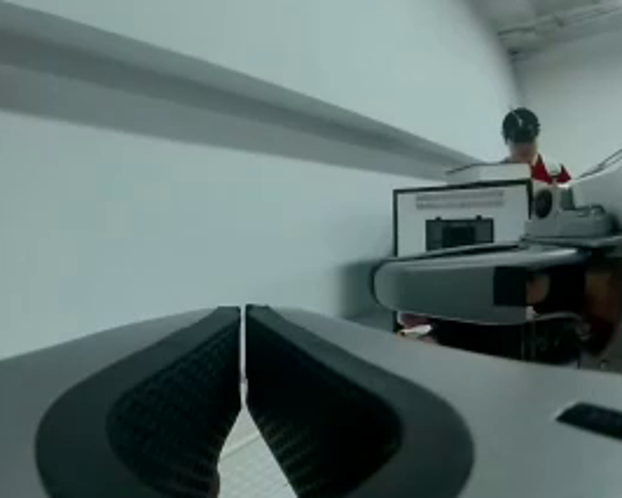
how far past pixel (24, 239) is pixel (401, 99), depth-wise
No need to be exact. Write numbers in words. Seventy-six centimetres.
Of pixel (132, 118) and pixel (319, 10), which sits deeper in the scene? Pixel (319, 10).
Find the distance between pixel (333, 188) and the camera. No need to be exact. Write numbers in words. One hundred twenty-six centimetres.
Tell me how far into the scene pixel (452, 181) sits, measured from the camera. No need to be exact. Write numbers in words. One hundred ten centimetres.
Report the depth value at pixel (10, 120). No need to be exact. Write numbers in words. Forty-eight centimetres.
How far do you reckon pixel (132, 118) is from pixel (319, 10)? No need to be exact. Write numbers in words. Sixty-six centimetres.
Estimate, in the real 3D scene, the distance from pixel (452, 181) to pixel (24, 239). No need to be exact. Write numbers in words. One hundred fourteen centimetres.
